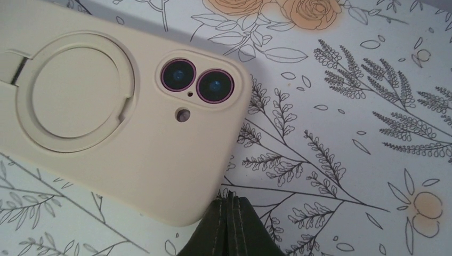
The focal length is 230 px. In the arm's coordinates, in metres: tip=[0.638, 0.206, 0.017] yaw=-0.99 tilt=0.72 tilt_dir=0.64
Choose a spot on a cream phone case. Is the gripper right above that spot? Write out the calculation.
Cream phone case: pixel (91, 126)
Where the gripper would land: (232, 211)
Error right in the image ≈ -0.062 m
Error up in the image ≈ 0.036 m
Image right, in the arm's axes = (cos(yaw), sin(yaw)) = (cos(-0.99), sin(-0.99)) = (0.549, -0.836)
Image up, in the arm's axes = (-sin(yaw), cos(yaw)) = (0.836, 0.549)
Move = error right · image right + error up · image up = -0.062 · (0.549, -0.836) + 0.036 · (0.836, 0.549) = (-0.004, 0.072) m
Goal = tip + move = (0.638, 0.206) + (-0.004, 0.072) = (0.634, 0.278) m
Length of the move = √((-0.004)² + 0.072²) = 0.072 m
Lined up (within 0.02 m)? 0.072 ≥ 0.02, so no
